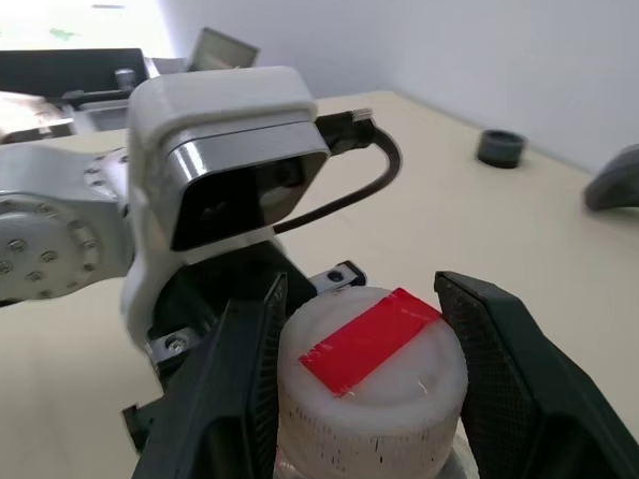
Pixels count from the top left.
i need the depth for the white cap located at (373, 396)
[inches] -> 3.0 inches
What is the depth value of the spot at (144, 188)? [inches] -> 4.5 inches
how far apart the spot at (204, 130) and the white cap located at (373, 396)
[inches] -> 2.7 inches
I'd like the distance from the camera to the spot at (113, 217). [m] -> 0.176 meters
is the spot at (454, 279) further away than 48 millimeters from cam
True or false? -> true
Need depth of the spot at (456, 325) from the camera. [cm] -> 8.9 centimeters
